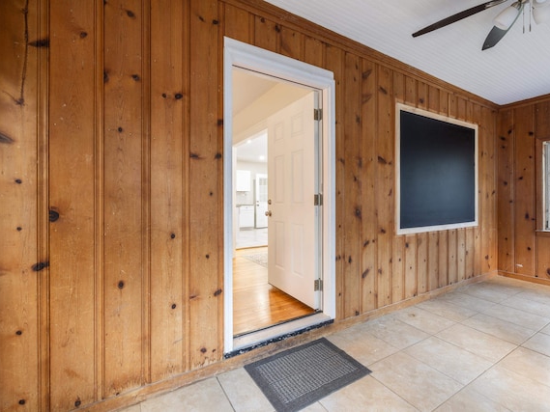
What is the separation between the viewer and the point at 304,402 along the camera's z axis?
151 cm

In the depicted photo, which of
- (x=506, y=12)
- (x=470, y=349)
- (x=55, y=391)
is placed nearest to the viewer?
(x=55, y=391)

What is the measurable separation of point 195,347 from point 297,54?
229cm

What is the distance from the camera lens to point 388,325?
2.45 m

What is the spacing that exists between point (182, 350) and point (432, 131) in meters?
3.35

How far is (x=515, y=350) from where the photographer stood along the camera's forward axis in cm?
201

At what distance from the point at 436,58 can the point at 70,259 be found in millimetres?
3478

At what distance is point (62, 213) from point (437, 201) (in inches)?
139

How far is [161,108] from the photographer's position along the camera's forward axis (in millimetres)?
1609

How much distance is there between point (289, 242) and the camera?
2.87 metres

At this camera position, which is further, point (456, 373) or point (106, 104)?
point (456, 373)

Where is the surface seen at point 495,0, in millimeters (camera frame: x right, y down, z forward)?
(1329, -1241, 1565)

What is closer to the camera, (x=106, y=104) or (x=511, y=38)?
(x=106, y=104)

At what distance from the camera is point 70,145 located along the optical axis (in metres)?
1.38

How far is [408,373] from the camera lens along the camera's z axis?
5.77ft

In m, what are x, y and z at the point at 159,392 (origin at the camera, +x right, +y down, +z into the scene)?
(-0.71, 1.14, 1.60)

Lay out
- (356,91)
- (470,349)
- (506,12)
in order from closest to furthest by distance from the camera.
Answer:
(506,12)
(470,349)
(356,91)

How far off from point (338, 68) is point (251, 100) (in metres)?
1.85

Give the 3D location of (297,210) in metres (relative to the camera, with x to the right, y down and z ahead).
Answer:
(0.23, 0.05, 2.73)

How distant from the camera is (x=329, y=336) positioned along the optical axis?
2265 millimetres

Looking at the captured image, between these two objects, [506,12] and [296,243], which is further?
[296,243]

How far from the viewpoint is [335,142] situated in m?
2.33

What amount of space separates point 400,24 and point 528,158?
3129mm
